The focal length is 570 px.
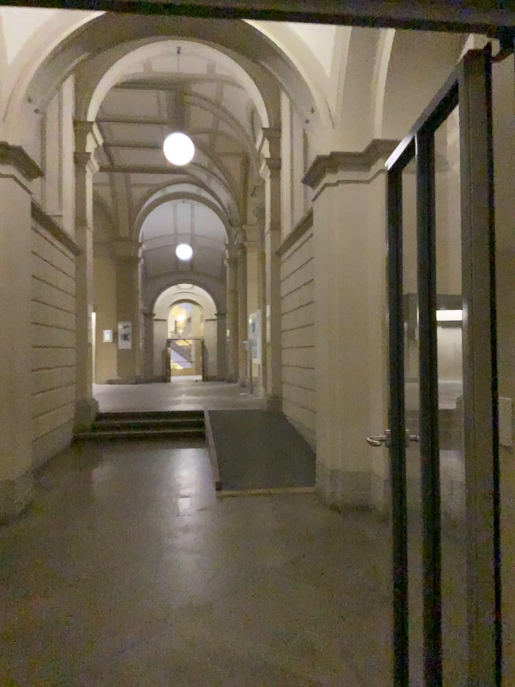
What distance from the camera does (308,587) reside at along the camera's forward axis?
3289mm

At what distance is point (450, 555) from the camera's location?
164 centimetres

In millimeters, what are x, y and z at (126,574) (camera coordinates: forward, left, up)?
(3512, 799, -1460)

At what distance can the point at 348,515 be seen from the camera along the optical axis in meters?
4.72

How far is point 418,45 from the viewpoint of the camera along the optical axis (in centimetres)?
464

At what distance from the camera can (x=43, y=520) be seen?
15.2 ft

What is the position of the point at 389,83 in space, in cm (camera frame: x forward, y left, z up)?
(471, -109, 208)

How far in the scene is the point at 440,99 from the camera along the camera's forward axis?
1599 mm

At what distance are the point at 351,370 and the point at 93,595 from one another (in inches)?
105

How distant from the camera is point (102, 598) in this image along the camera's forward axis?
10.4ft

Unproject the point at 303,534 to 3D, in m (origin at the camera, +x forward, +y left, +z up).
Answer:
(4.24, -0.35, -1.46)

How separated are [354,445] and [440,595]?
317cm

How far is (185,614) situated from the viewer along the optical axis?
2973mm

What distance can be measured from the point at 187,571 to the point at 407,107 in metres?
3.85

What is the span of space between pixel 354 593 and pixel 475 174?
2574 mm

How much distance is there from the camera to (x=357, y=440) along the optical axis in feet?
15.9
